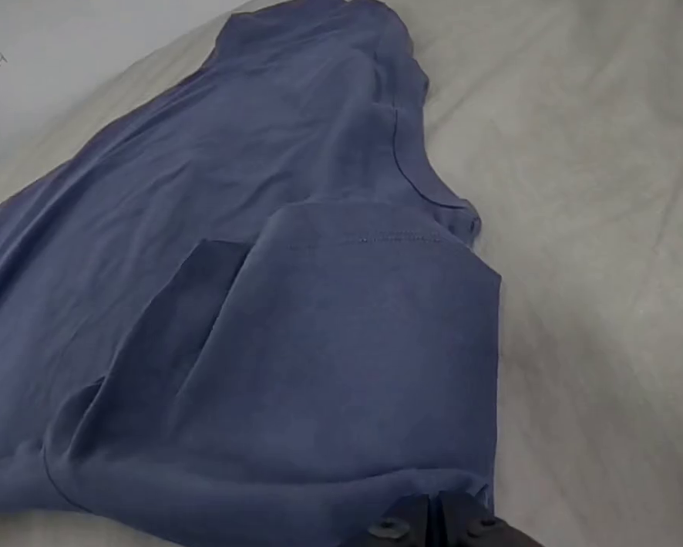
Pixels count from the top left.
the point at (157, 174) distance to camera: 359 millimeters
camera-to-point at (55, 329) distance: 283 millimeters
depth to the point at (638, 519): 93 millimeters
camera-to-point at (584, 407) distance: 121 millimeters
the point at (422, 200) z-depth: 206 millimeters
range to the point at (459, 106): 252 millimeters
